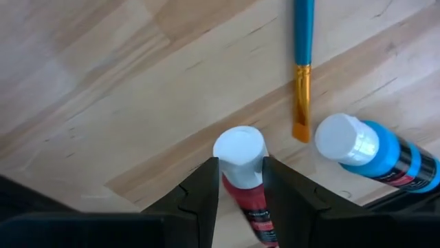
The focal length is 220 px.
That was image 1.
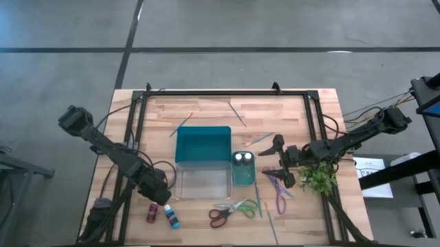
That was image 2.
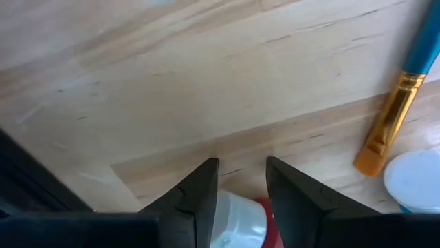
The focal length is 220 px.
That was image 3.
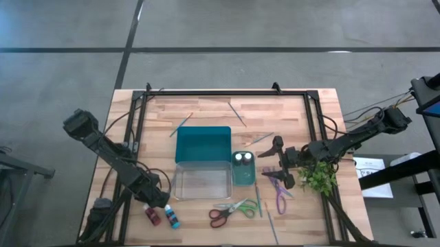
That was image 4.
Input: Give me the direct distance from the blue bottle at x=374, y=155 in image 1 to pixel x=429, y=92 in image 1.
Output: Around 6.5cm.
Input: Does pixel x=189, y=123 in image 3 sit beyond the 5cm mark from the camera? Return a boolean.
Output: True
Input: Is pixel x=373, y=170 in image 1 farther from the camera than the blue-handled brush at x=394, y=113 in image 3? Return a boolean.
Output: True
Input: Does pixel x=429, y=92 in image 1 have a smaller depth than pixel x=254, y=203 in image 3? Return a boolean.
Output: False
